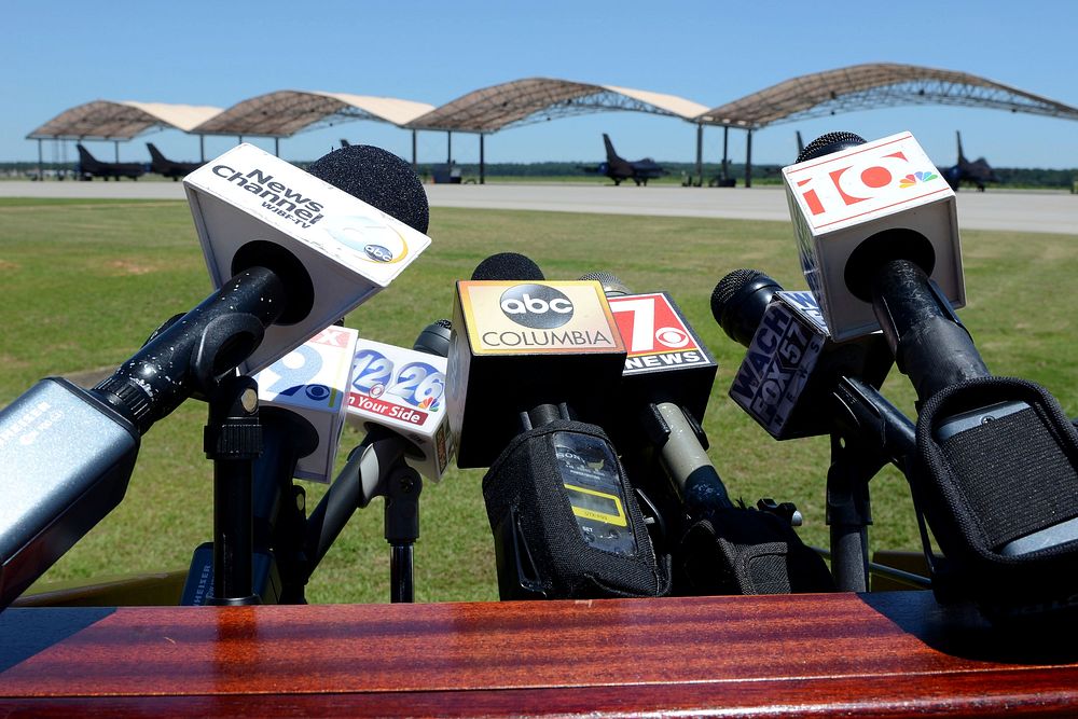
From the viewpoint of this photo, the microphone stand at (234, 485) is 67.7 cm away.
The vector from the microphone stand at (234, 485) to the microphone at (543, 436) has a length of 13.3 cm.
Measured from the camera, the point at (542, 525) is 66.1 cm away.
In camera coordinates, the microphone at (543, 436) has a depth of 69.4 cm.
